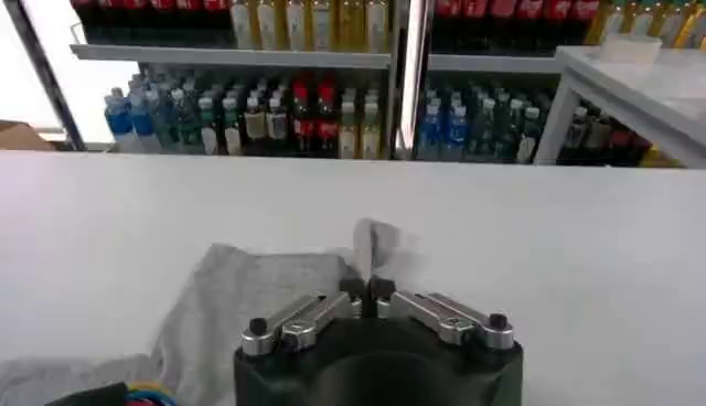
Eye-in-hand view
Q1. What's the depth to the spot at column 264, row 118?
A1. The spot at column 264, row 118 lies at roughly 42.9 inches from the camera.

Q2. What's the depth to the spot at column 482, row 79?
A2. The spot at column 482, row 79 lies at roughly 42.5 inches from the camera.

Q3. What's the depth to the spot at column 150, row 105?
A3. The spot at column 150, row 105 lies at roughly 42.3 inches from the camera.

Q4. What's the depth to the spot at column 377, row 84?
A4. The spot at column 377, row 84 lies at roughly 43.0 inches from the camera.

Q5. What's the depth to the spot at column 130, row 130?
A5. The spot at column 130, row 130 lies at roughly 44.1 inches from the camera.

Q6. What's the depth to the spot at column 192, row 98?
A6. The spot at column 192, row 98 lies at roughly 43.2 inches from the camera.

